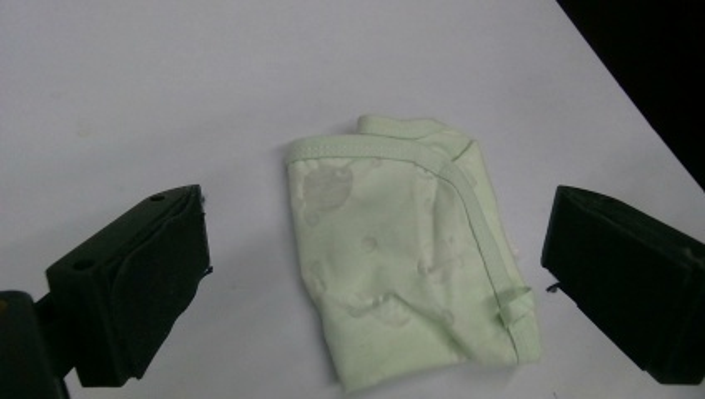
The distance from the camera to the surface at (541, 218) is 24.4 cm.
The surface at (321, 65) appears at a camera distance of 21.6 cm.
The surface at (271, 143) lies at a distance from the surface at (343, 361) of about 11.0 cm.
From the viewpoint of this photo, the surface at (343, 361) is 15.5 cm away.
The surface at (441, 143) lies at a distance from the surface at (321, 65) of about 8.5 cm.
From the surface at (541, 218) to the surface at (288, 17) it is 20.9 cm.
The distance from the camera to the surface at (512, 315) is 17.3 cm.
